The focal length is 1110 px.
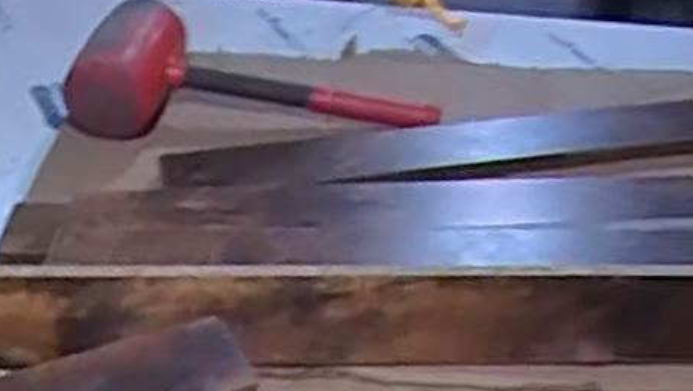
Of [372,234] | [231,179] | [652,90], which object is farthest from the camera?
[652,90]

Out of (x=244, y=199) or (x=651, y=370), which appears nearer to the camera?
(x=651, y=370)

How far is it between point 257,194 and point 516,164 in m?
0.223

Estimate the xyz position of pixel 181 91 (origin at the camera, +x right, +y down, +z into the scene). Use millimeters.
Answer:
(-148, -93, 1000)

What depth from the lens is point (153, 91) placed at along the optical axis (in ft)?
3.248

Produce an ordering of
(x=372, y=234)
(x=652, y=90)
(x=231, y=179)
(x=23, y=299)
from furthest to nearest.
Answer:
1. (x=652, y=90)
2. (x=231, y=179)
3. (x=372, y=234)
4. (x=23, y=299)

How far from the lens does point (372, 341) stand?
0.713m

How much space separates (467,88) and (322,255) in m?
0.451

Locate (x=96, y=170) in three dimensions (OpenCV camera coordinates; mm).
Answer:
(-224, -22, 1003)

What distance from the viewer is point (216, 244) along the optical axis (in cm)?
74.9

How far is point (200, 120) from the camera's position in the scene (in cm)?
101.0

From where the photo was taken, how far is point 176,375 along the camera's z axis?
2.107ft

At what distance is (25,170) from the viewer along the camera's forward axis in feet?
3.103

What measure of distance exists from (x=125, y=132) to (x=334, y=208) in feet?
0.872

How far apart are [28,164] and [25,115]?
0.082 metres

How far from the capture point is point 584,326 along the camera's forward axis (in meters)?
0.716

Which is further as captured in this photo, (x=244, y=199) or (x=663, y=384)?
(x=244, y=199)

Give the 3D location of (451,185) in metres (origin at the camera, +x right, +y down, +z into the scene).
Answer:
(0.080, -0.008, 0.854)

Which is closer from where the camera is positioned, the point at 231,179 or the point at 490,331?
the point at 490,331

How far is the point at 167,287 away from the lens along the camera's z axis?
69.8 centimetres

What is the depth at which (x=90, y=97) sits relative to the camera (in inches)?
38.27

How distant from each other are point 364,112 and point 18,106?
1.046 feet

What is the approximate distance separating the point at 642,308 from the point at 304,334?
0.715ft
